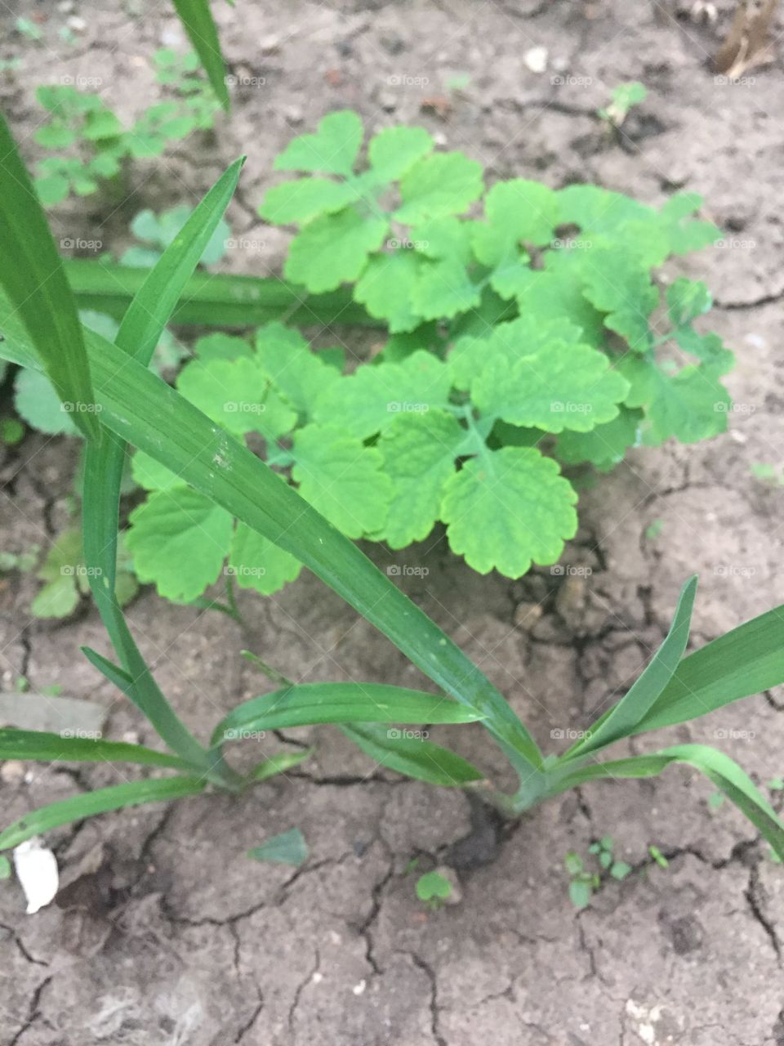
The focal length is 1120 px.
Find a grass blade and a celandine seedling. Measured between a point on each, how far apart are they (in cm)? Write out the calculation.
Grass blade: at (112, 460), depth ≈ 28.5 cm
Celandine seedling: at (451, 363), depth ≈ 35.7 cm
Difference across the image ≈ 9.6 cm
Depth difference = 35.7 - 28.5 = 7.2 cm
Distance = √(difference across the image² + depth difference²) = √(9.6² + 7.2²) = 12.0 cm
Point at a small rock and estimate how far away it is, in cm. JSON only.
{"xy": [36, 873], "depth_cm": 34.9}
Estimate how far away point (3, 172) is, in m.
0.226
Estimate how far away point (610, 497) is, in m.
0.403
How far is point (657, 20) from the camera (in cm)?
49.0
